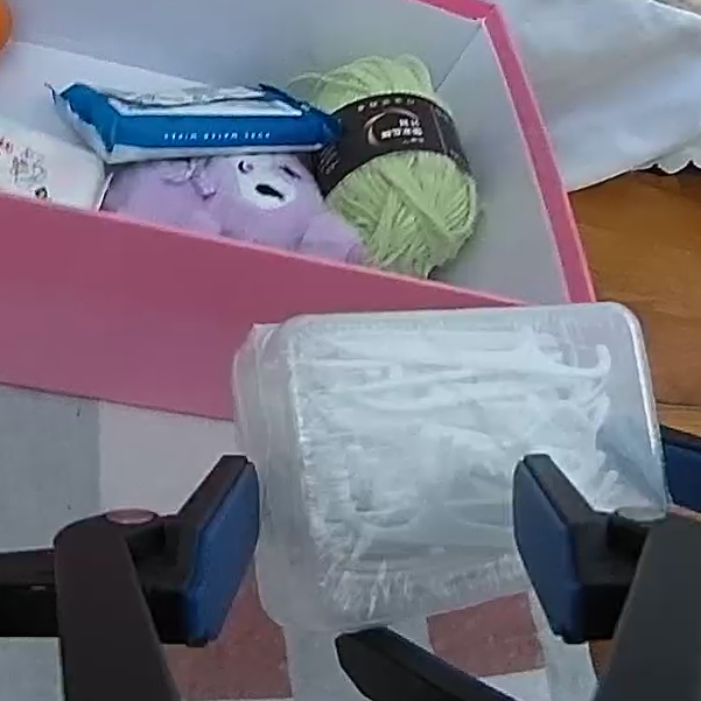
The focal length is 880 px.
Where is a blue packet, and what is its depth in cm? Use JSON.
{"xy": [198, 123], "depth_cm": 36.6}
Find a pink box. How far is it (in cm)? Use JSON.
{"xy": [23, 280], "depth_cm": 26.2}
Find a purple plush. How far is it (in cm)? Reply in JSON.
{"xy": [245, 210], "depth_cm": 36.7}
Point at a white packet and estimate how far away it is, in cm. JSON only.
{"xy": [12, 158], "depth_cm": 34.6}
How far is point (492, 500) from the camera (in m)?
0.156
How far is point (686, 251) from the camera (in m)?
0.614
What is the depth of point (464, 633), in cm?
34.4
